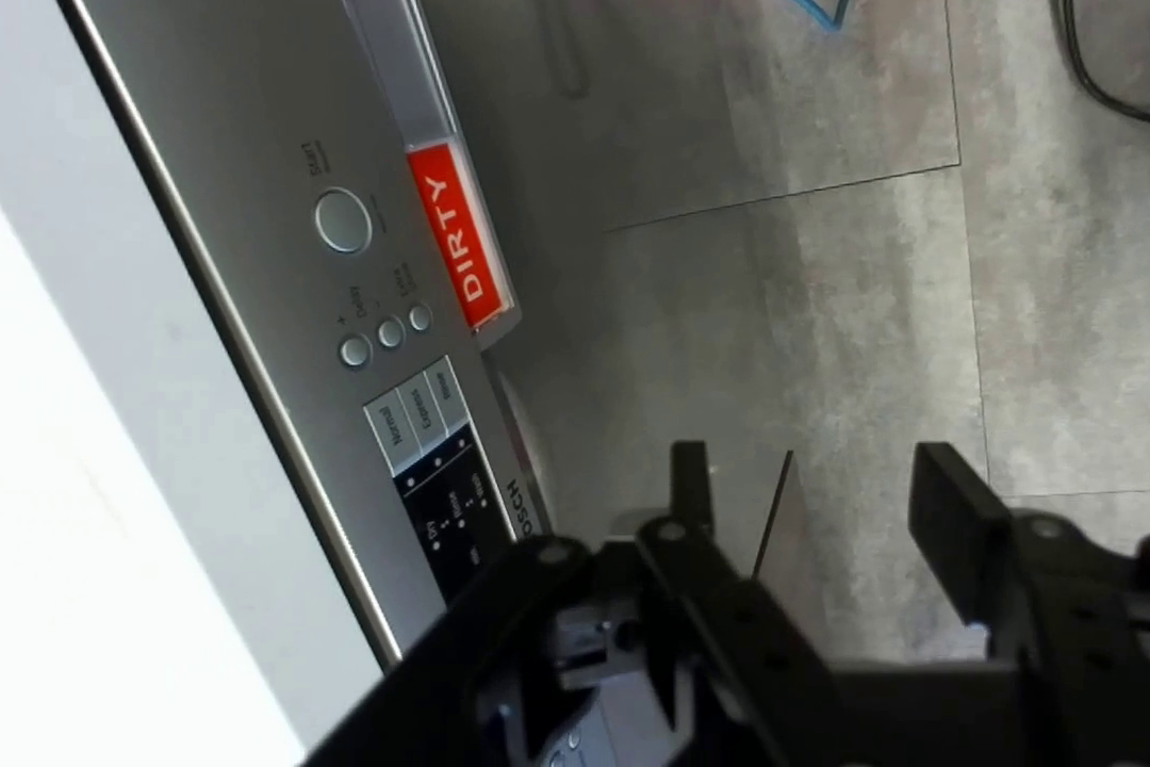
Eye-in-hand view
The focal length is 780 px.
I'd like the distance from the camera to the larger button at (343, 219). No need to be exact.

26 centimeters

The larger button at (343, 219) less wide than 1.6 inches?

yes

